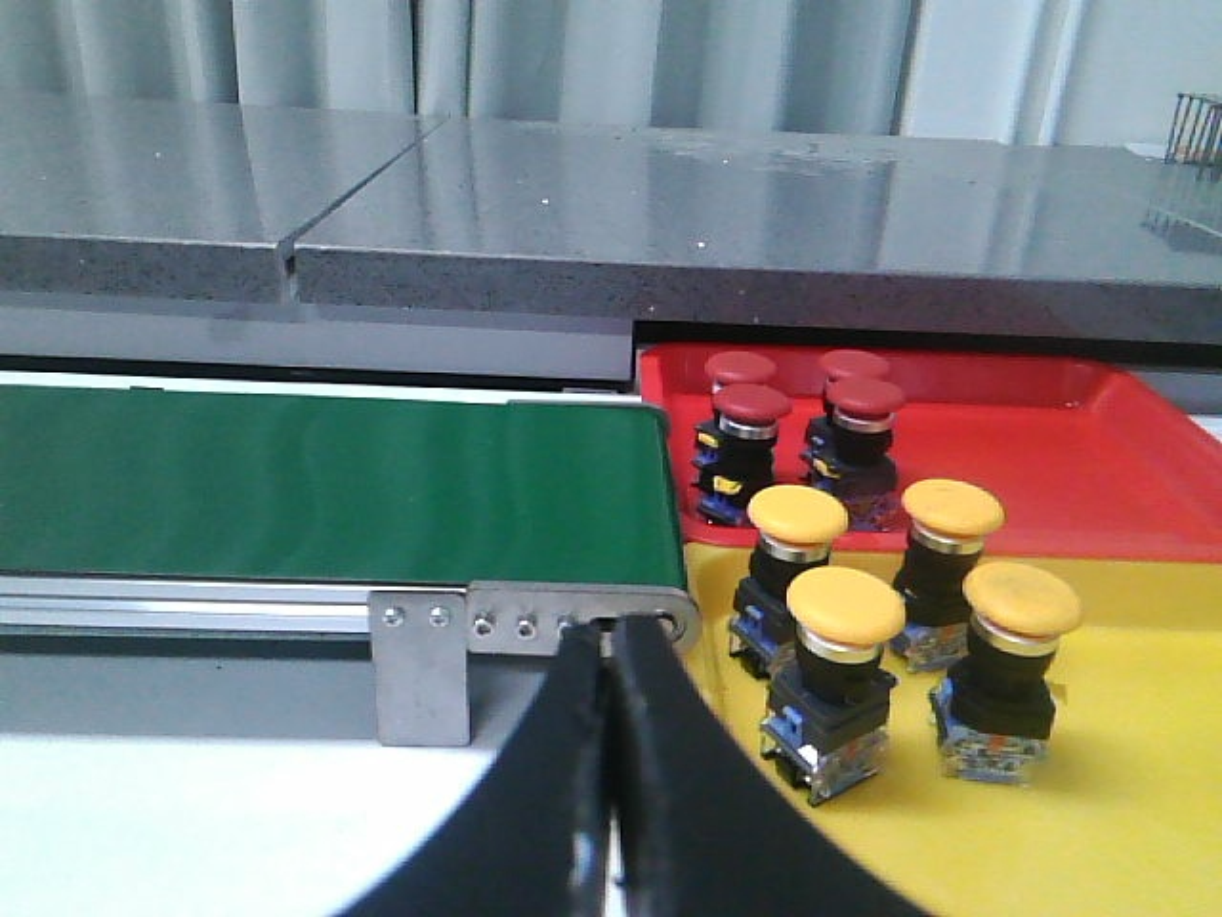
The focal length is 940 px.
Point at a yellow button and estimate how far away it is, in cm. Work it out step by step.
Pixel: (842, 602)
Opposite edges: (788, 587), (903, 625)
Size in the image = √((903 − 788)² + (625 − 587)²) = 121 px
Actual size ≈ 3.8 cm
Distance = focal length × actual size ÷ size in the image = 940 × 3.8 ÷ 121 = 29.5 cm
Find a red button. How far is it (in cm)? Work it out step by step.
Pixel: (757, 405)
Opposite edges: (715, 405), (791, 405)
Size in the image = 791 − 715 = 76 px
Actual size ≈ 3.7 cm
Distance = focal length × actual size ÷ size in the image = 940 × 3.7 ÷ 76 = 45.8 cm
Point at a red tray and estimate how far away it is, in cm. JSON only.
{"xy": [1100, 472], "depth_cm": 56.4}
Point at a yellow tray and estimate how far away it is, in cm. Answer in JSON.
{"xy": [1114, 831], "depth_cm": 32.4}
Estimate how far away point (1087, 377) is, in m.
0.634
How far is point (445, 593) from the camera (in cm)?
32.2
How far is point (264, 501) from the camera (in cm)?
36.6
